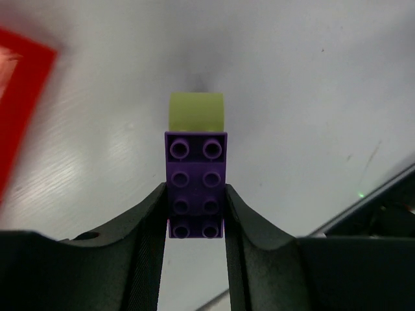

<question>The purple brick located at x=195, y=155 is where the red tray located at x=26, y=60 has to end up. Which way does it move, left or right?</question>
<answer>right</answer>
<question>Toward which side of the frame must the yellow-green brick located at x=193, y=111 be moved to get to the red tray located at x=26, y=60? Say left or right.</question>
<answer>left</answer>
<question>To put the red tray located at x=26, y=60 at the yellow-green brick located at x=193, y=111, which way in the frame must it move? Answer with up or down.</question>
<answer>down</answer>
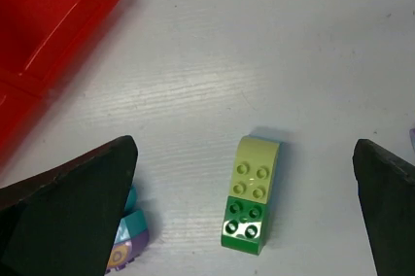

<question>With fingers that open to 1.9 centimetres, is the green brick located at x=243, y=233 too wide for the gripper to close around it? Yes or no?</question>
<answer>yes</answer>
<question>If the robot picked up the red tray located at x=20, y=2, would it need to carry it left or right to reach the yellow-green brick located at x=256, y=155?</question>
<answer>right</answer>
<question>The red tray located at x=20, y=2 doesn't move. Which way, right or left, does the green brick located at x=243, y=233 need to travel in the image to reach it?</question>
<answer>left</answer>
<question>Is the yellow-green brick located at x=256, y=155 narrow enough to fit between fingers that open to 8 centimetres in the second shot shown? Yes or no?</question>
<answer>yes</answer>
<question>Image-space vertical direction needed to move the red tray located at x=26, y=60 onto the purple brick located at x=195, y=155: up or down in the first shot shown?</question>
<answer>down</answer>
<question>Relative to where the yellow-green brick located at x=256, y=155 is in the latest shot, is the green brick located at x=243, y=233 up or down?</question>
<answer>down</answer>
